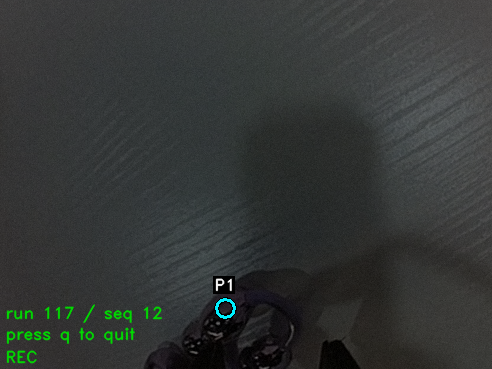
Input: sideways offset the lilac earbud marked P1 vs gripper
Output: Left: 1.2 cm.
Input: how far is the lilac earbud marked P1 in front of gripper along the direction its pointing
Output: 1.3 cm.
